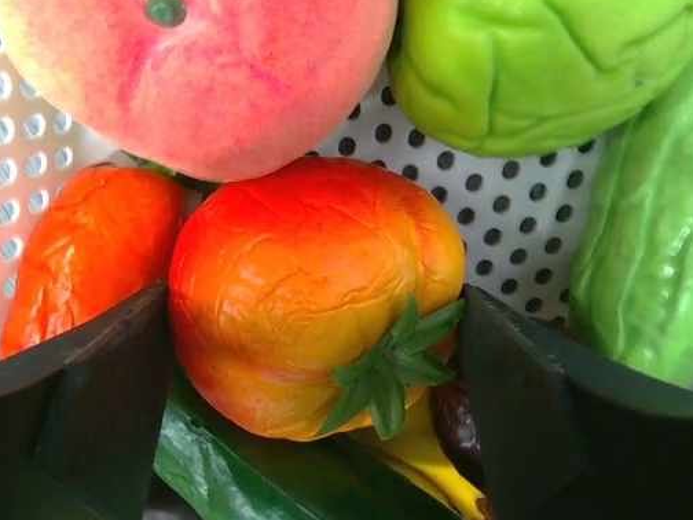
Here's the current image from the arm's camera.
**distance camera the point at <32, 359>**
Close to 89 mm.

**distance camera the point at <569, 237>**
Close to 182 mm.

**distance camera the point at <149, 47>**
Close to 93 mm.

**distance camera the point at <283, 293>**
Close to 108 mm.

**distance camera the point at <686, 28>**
Close to 100 mm.

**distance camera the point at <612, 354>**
Close to 154 mm.

